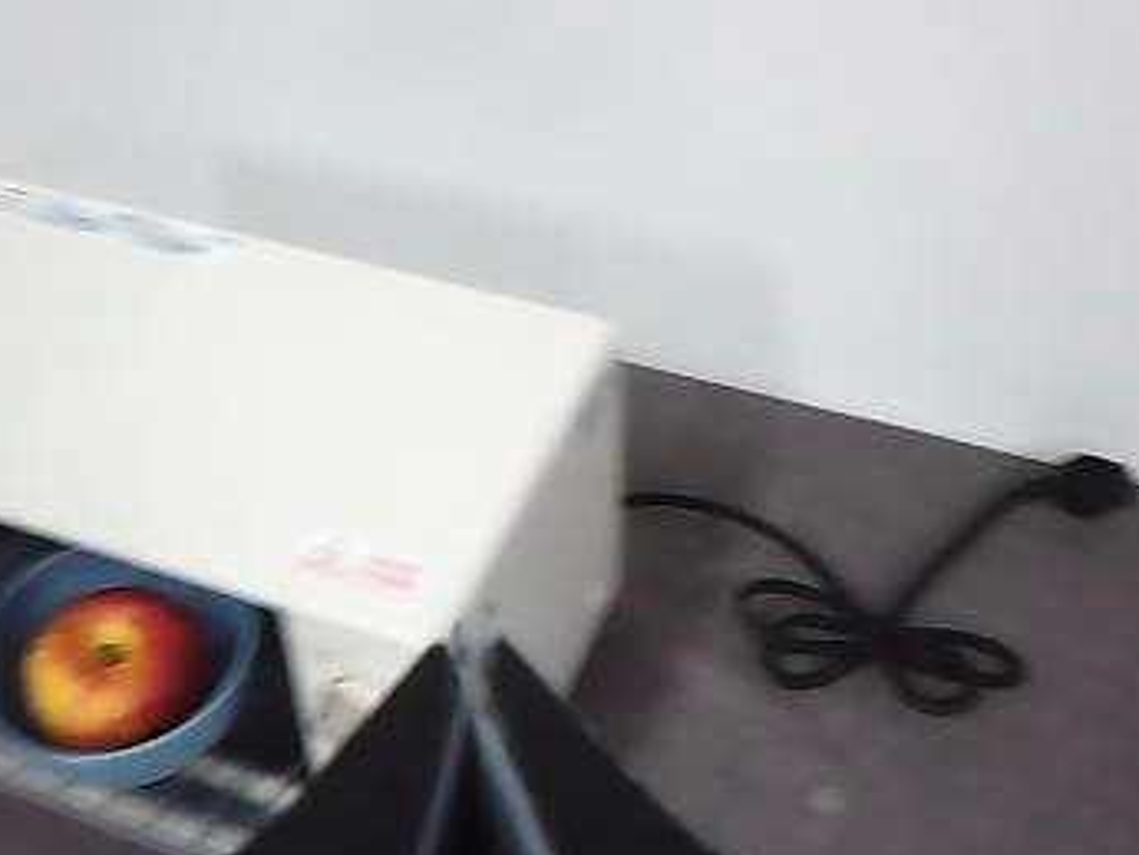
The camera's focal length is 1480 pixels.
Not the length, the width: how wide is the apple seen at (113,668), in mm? 73 millimeters
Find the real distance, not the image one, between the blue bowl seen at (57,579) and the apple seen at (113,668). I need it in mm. 55 millimeters
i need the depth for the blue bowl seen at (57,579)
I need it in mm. 644 millimeters
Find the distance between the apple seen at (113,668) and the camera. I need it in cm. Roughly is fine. 61 centimeters
